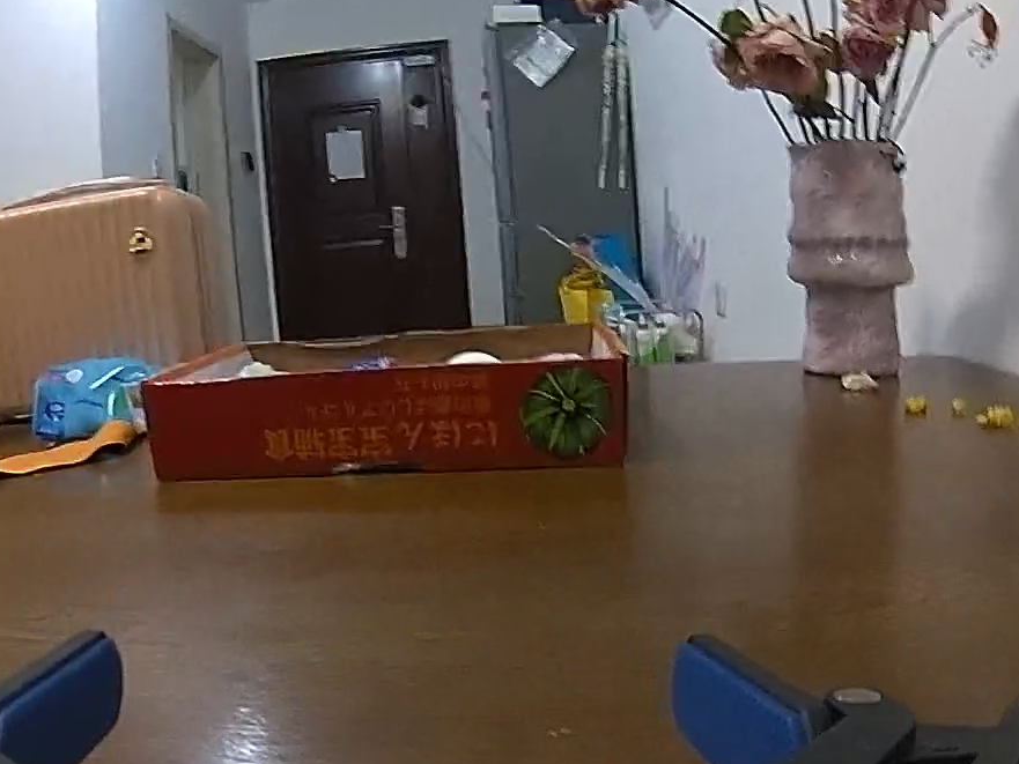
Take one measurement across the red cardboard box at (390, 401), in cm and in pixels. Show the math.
Actual size: about 32.2 cm
Edges: (145, 410), (626, 393)
Size in the image = sqrt((626 - 145)^2 + (410 - 393)^2) = 481 px
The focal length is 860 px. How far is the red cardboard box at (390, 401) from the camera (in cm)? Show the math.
Depth = focal length * actual size / size in the image = 860 * 32.2 / 481 = 57.6 cm
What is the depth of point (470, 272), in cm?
505.1
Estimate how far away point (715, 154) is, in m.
2.011
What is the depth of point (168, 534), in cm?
47.4
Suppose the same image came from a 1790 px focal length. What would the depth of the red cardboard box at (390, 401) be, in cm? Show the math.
Depth = focal length * actual size / size in the image = 1790 * 32.2 / 481 = 119.8 cm
